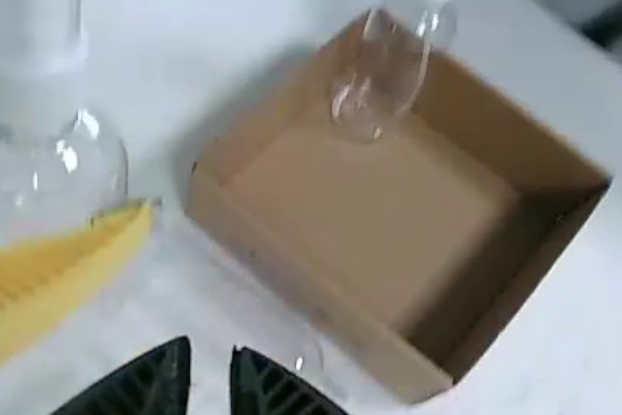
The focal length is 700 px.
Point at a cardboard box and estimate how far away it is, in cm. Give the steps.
Position in the image: (412, 241)
Edges: (270, 99), (522, 300)
Span in pixels = √((522 - 270)² + (300 - 99)²) = 322 px
Physical span ≈ 17.0 cm
Distance from the camera = focal length · physical span / span in pixels = 700 · 17.0 / 322 = 37.0 cm
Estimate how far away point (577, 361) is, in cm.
37.8
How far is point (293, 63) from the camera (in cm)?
43.6
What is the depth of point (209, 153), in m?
0.353
